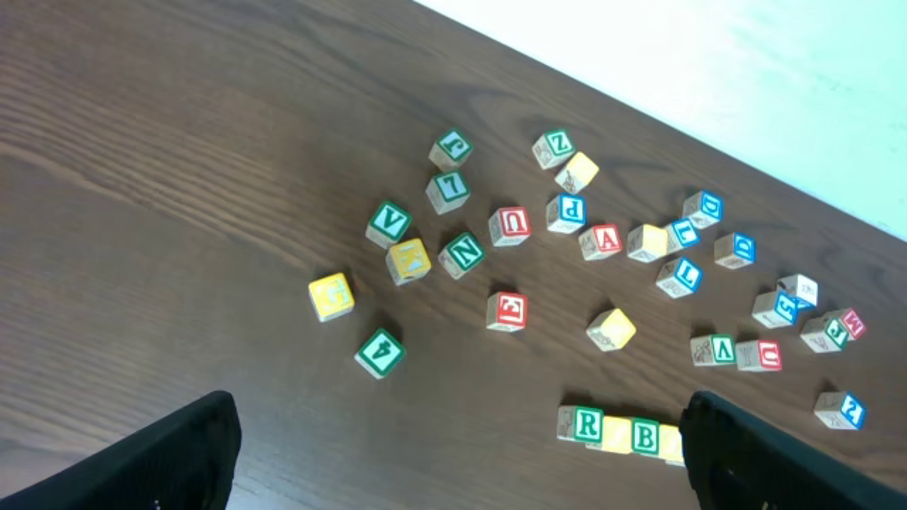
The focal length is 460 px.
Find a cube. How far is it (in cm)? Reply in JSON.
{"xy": [383, 353], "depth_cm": 38.2}
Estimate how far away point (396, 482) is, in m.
0.382
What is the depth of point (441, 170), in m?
0.484
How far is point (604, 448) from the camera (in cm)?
41.2
